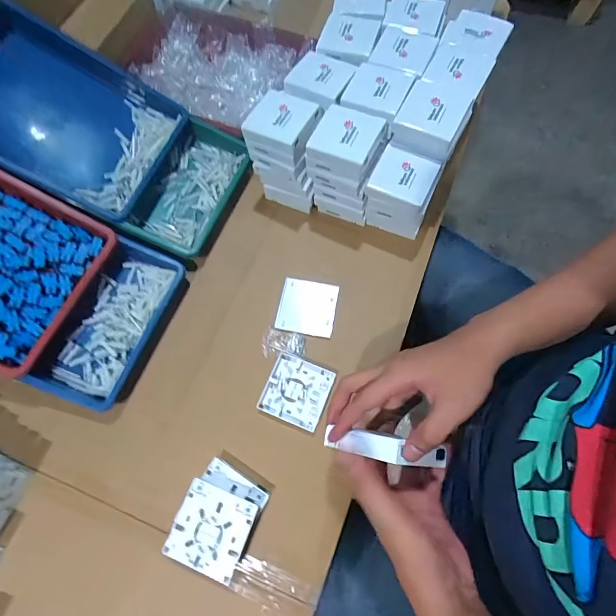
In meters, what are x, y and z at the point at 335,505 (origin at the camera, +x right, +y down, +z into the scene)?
(0.035, 0.250, 0.476)

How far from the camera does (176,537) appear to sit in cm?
44.4

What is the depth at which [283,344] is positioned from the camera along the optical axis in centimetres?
55.8

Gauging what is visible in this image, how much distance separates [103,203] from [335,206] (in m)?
0.36

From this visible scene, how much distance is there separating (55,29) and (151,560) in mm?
750

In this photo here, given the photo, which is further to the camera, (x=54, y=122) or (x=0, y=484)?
(x=54, y=122)

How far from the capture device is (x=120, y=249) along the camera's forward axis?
1.933 ft

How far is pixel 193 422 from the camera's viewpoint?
1.735ft

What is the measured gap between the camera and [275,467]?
19.65 inches

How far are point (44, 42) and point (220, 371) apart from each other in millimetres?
546

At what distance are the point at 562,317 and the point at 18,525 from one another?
0.69 meters

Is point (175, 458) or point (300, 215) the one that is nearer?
point (175, 458)

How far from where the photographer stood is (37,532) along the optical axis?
0.49m

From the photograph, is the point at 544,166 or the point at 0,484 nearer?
the point at 0,484

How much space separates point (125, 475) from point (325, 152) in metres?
0.52

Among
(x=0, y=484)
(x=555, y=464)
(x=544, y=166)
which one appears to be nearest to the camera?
(x=555, y=464)

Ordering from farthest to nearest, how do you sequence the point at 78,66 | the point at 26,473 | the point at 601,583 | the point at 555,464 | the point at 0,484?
the point at 78,66
the point at 26,473
the point at 0,484
the point at 555,464
the point at 601,583

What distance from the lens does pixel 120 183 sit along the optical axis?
59.7 centimetres

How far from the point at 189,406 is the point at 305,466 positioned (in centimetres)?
18.4

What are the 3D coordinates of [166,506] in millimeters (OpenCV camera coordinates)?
(-185, 260, 493)

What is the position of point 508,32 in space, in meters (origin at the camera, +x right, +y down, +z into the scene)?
(0.317, -0.436, 0.594)

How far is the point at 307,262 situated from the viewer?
628mm

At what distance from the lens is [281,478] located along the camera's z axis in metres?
0.49
